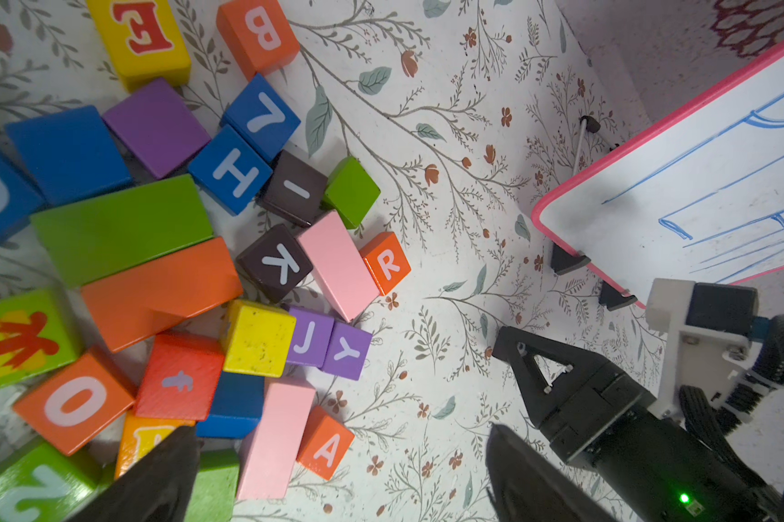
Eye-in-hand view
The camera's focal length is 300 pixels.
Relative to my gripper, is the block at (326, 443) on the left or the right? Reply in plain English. To center on the block at (326, 443), the arm must translate left.
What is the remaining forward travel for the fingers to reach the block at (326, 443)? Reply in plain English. The remaining forward travel before the fingers are even with the block at (326, 443) is 5.9 cm.
